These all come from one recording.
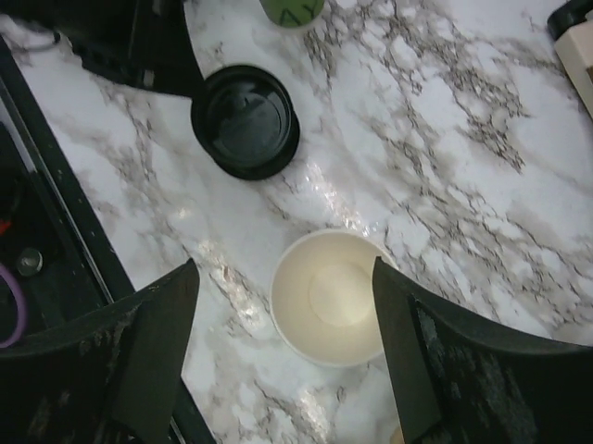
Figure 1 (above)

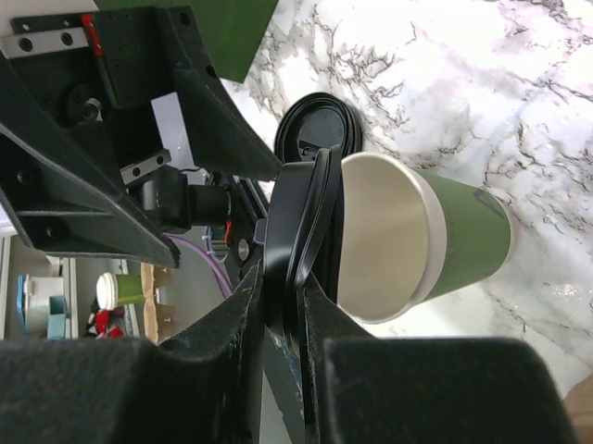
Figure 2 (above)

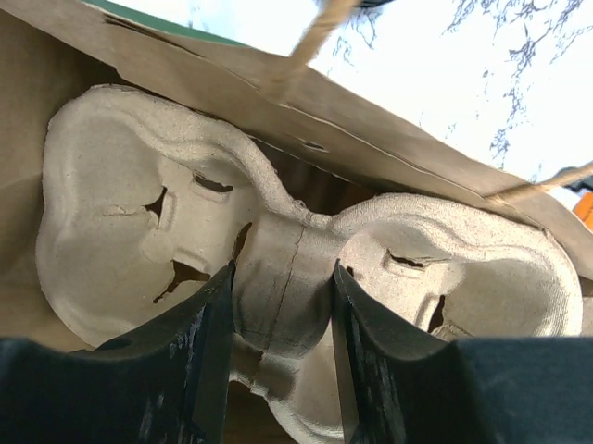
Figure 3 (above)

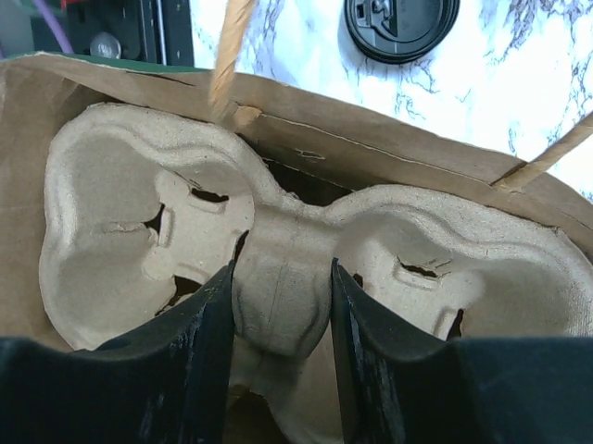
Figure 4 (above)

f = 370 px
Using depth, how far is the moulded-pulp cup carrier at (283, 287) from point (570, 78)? 34.9 centimeters
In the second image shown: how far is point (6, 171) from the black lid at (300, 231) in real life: 13.9 centimeters
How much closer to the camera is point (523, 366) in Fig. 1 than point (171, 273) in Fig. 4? 12.6 centimeters
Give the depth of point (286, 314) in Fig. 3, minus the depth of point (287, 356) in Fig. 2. -29.8 centimeters
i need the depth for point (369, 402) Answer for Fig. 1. 32.2 centimeters
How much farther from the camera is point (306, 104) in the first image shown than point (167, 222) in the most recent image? 20.9 centimeters
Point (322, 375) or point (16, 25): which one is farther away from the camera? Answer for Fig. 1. point (16, 25)
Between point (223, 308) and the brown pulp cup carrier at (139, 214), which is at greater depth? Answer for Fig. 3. the brown pulp cup carrier at (139, 214)
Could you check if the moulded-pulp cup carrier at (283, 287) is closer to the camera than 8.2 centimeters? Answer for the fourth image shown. no
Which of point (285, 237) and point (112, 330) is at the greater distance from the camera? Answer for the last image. point (112, 330)
